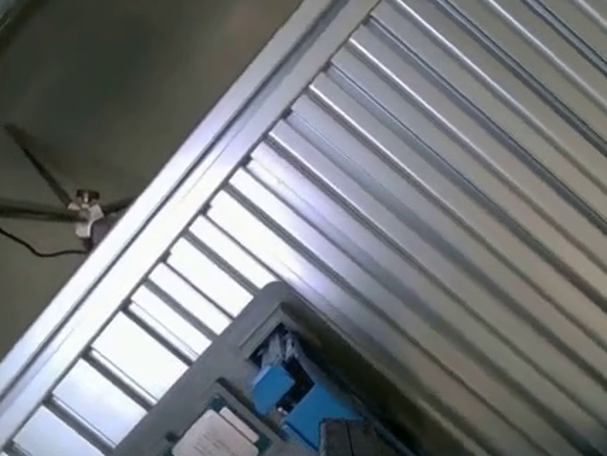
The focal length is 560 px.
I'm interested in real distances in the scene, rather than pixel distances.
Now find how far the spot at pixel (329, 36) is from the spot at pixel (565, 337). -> 0.248 m.
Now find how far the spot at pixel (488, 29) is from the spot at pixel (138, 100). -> 0.924 m.
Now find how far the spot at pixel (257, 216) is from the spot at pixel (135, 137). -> 0.875 m.
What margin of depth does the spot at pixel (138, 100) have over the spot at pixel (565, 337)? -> 0.800 m.
